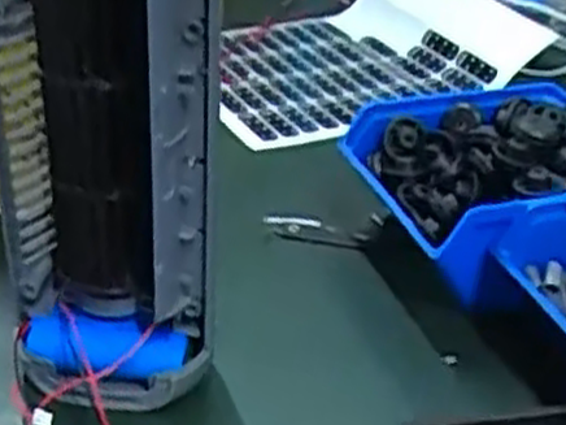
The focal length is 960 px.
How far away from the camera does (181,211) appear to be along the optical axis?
0.37 meters

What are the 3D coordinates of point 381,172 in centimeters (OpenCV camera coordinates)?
(5.1, -2.1, 50.9)

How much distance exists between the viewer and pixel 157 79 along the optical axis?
33.5 centimetres

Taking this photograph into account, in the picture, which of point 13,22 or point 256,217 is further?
point 256,217

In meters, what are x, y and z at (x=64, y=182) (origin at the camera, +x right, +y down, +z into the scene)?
(-0.085, -0.011, 0.379)

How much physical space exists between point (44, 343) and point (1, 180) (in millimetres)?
70

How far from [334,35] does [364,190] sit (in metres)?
0.28

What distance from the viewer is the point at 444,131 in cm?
50.5

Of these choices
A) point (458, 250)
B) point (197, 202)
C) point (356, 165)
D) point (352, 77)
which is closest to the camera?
point (197, 202)

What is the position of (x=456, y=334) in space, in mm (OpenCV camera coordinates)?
(82, 57, 449)

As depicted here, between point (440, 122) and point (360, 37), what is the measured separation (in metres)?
0.26

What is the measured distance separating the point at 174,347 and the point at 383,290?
5.00 inches

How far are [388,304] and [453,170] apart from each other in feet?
0.24

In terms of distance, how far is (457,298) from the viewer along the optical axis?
452 millimetres

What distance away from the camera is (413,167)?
501 mm

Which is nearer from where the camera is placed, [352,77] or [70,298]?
[70,298]

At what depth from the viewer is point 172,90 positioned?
0.35 meters

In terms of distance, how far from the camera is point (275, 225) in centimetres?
53.0

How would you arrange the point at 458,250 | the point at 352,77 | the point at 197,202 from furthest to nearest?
the point at 352,77 → the point at 458,250 → the point at 197,202

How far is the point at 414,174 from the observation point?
1.629ft

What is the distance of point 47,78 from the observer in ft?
1.20

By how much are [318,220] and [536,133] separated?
12.4 centimetres

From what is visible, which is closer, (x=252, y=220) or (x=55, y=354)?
(x=55, y=354)
